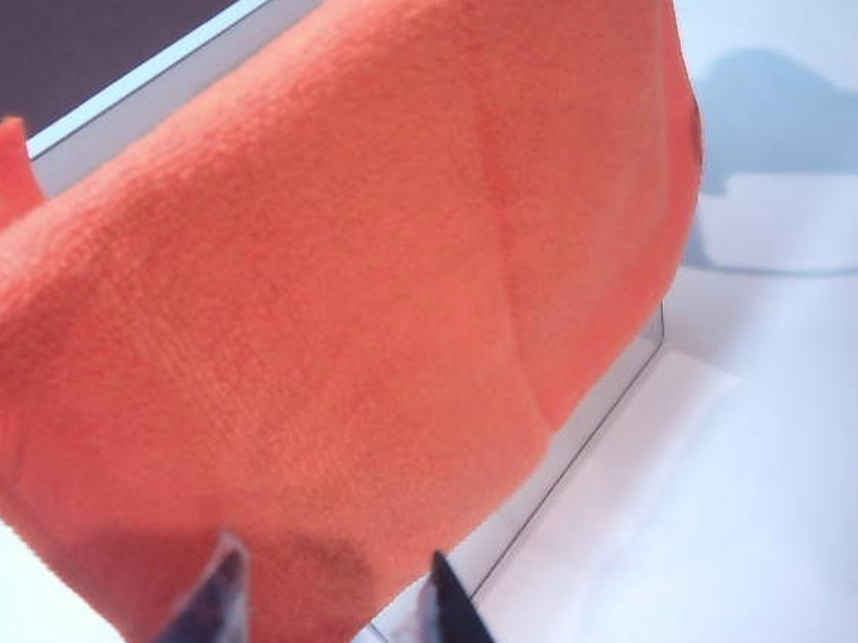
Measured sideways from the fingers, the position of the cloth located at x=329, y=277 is 7 millimetres to the left.
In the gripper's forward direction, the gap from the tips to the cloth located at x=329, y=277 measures 67 millimetres.
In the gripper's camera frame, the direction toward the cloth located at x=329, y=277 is up.
